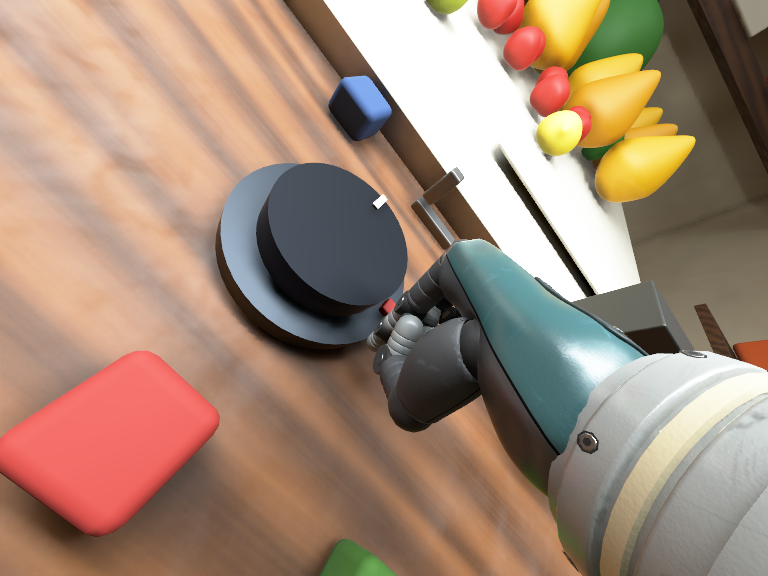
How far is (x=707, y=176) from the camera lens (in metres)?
2.175

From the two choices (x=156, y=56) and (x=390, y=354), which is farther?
(x=156, y=56)

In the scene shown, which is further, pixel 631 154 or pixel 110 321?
pixel 631 154

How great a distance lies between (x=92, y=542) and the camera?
113 millimetres

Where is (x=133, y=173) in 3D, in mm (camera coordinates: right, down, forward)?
(-152, -69, 167)

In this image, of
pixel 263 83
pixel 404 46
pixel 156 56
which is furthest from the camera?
pixel 404 46

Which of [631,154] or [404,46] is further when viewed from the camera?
[631,154]

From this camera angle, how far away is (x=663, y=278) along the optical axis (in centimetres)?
211.4

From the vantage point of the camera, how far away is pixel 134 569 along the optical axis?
0.118 m

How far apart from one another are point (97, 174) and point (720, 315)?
8.608 feet

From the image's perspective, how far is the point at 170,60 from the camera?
207mm

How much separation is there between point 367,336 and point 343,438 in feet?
0.233

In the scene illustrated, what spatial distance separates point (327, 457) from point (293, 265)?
0.126 metres

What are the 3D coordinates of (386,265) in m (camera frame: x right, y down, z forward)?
(0.002, -0.017, 0.206)

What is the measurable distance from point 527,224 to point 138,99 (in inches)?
18.80

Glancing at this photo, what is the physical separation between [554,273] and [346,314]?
0.396m

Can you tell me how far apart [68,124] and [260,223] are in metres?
0.115

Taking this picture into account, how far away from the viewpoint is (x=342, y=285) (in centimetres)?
17.5

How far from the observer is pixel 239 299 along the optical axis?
0.171 metres

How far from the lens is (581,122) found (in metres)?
0.647

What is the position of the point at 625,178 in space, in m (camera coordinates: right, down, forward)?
(0.752, -0.341, 0.859)

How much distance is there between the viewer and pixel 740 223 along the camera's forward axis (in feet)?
6.720

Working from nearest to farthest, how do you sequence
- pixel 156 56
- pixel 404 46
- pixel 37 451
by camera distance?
pixel 37 451
pixel 156 56
pixel 404 46
